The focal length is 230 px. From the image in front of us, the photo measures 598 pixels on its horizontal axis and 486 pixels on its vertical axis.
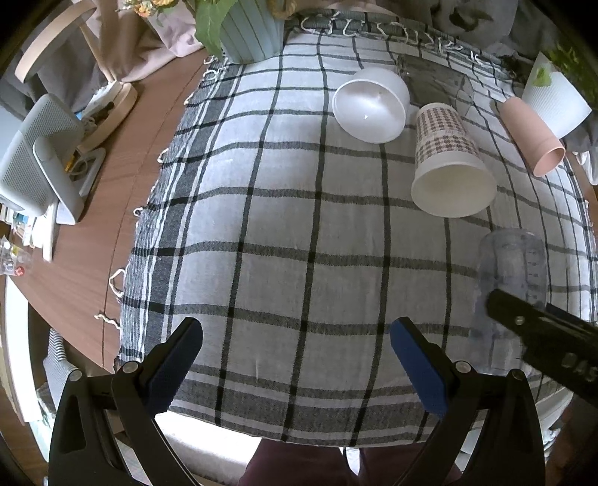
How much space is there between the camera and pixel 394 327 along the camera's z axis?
4.04 inches

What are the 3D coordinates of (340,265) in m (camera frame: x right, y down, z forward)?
(0.035, 0.009, 0.177)

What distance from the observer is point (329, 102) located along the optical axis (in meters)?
0.223

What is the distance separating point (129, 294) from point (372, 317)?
23.6 centimetres

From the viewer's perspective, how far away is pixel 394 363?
0.153 meters

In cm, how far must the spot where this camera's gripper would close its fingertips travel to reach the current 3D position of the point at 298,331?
4.5

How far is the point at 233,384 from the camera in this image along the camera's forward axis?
0.531 feet

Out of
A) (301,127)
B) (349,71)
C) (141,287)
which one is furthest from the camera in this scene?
(349,71)

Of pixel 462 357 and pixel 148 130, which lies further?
pixel 148 130

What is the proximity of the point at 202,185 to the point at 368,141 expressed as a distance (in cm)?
17.0

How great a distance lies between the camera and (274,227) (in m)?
0.190

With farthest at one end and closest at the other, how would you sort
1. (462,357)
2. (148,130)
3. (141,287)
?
(148,130)
(141,287)
(462,357)

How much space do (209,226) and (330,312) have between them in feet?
0.421

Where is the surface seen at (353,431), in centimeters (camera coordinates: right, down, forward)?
(4.7, 14.4, 14.2)

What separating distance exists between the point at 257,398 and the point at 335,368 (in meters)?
0.068

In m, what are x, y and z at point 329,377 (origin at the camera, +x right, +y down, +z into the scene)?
(0.025, 0.094, 0.157)

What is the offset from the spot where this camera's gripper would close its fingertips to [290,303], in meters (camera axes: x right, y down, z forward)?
(-0.004, 0.003, 0.044)

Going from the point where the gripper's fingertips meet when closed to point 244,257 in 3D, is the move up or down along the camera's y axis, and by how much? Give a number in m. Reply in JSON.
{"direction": "up", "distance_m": 0.032}

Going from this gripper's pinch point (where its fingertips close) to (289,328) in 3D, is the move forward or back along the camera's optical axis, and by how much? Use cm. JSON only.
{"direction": "forward", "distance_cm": 3.9}

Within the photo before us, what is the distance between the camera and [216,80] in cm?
26.3

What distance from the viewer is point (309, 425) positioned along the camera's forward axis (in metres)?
0.147

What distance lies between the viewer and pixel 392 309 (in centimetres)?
16.4

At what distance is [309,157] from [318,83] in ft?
0.436

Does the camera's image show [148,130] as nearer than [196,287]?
No

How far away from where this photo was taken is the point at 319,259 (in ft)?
0.592

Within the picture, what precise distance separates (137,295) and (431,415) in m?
0.300

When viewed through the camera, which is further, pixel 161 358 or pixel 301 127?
pixel 301 127
